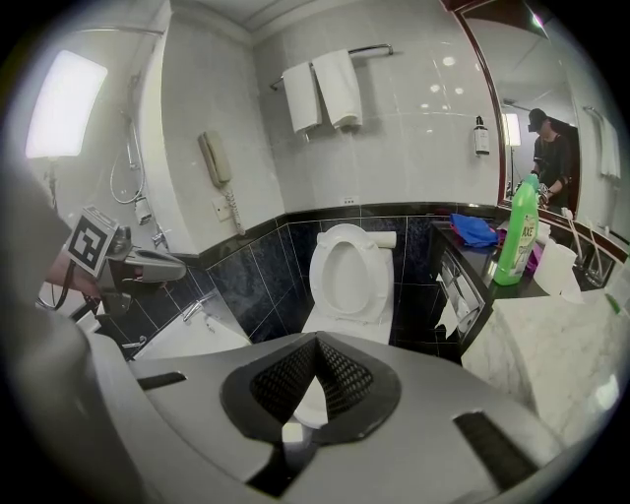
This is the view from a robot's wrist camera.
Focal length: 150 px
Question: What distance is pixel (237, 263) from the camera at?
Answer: 606 mm.

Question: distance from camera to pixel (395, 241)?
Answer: 643 mm.

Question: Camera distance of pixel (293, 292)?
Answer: 1023 mm.

